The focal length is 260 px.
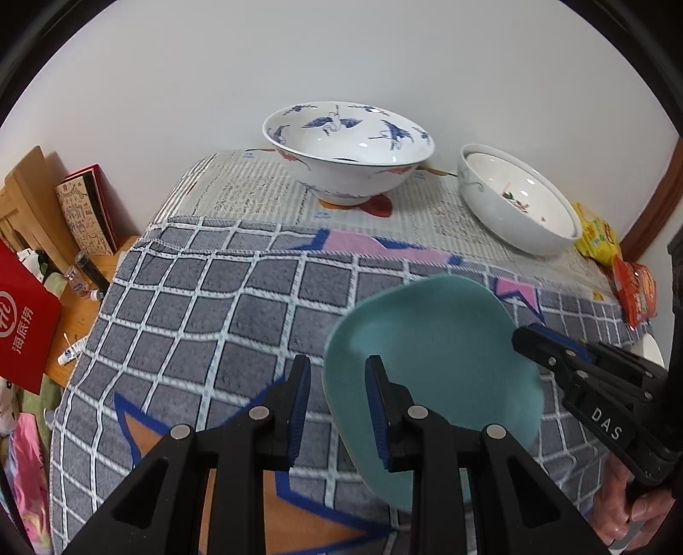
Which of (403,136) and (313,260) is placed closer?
(313,260)

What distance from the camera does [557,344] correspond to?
0.115 meters

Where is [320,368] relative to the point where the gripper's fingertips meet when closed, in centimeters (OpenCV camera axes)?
(-1.1, 1.4, 4.4)

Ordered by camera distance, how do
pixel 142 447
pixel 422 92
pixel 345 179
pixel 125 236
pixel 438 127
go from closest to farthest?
pixel 142 447, pixel 345 179, pixel 422 92, pixel 438 127, pixel 125 236

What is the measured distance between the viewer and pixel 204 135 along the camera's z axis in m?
0.319

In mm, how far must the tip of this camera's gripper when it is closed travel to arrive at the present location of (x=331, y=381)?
15

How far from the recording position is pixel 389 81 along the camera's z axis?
0.839 feet

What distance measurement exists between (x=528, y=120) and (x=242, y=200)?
43.4 cm

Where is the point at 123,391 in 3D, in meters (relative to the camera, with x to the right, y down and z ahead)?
(-0.151, 0.066, 0.131)

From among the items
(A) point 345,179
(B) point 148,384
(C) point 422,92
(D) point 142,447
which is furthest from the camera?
(C) point 422,92

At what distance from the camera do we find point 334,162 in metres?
0.188

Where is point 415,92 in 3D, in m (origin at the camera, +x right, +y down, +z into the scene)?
(0.106, -0.277, 0.264)

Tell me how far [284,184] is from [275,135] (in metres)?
0.066

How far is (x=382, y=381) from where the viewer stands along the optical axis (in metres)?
0.095

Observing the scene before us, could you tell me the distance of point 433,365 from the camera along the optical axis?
6.48 inches

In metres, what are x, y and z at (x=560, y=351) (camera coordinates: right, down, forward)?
(0.131, 0.032, 0.110)

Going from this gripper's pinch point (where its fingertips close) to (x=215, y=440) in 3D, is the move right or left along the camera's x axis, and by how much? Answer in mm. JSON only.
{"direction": "left", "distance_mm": 38}

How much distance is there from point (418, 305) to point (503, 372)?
8.4cm

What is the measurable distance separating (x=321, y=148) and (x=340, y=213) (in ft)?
0.357

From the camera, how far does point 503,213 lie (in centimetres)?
22.3

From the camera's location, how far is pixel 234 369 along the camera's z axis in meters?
0.156

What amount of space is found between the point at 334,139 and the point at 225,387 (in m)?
0.314

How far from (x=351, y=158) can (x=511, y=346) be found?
0.925 feet

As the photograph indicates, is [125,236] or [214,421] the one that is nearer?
[214,421]

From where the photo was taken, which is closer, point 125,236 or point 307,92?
point 307,92

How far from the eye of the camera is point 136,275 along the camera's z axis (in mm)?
201

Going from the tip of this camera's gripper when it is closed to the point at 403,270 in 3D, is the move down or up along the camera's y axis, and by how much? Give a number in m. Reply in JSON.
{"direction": "up", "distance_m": 0.057}
